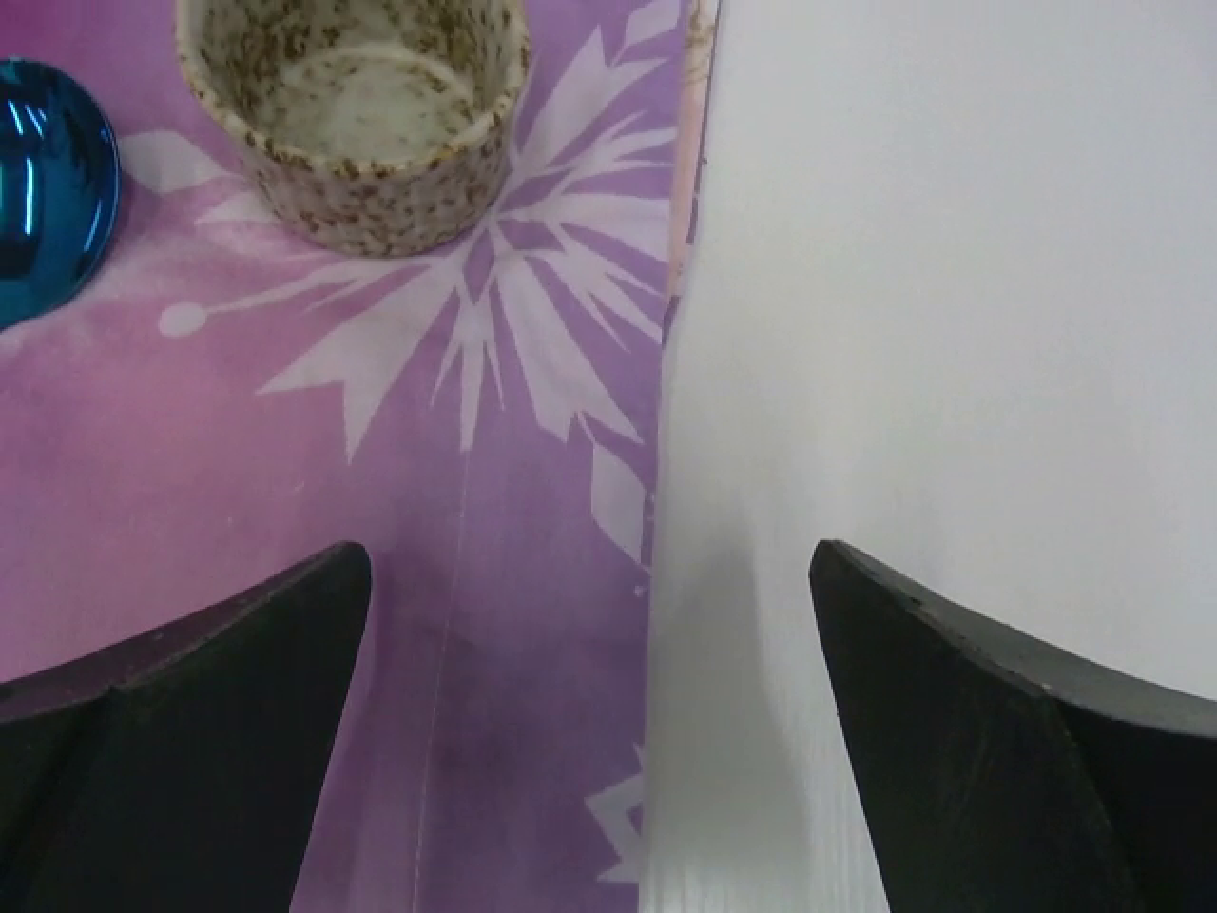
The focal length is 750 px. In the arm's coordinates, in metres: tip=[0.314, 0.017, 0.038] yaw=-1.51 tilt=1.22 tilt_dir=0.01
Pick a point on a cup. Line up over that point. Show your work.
Cup: pixel (352, 105)
Going straight down, the gripper lands at: (577, 581)
Offset right in the image ≈ -0.062 m
Offset up in the image ≈ 0.118 m
Image right, in the arm's axes = (cos(yaw), sin(yaw)) = (cos(-1.51), sin(-1.51)) = (0.061, -0.998)
Image up, in the arm's axes = (-sin(yaw), cos(yaw)) = (0.998, 0.061)
Move = offset right * image right + offset up * image up = -0.062 * (0.061, -0.998) + 0.118 * (0.998, 0.061) = (0.114, 0.069) m
Target = tip + move = (0.314, 0.017) + (0.114, 0.069) = (0.428, 0.086) m
Length of the move = sqrt(0.114^2 + 0.069^2) = 0.133 m
Lined up to begin with (within 0.02 m)? 0.133 >= 0.02, so no
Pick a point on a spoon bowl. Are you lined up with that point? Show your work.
Spoon bowl: pixel (48, 170)
Going straight down, the gripper lands at: (577, 581)
Offset right in the image ≈ -0.116 m
Offset up in the image ≈ 0.077 m
Image right, in the arm's axes = (cos(yaw), sin(yaw)) = (cos(-1.51), sin(-1.51)) = (0.061, -0.998)
Image up, in the arm's axes = (-sin(yaw), cos(yaw)) = (0.998, 0.061)
Move = offset right * image right + offset up * image up = -0.116 * (0.061, -0.998) + 0.077 * (0.998, 0.061) = (0.070, 0.120) m
Target = tip + move = (0.314, 0.017) + (0.070, 0.120) = (0.384, 0.137) m
Length of the move = sqrt(0.070^2 + 0.120^2) = 0.139 m
Lined up (within 0.02 m)? 0.139 >= 0.02, so no
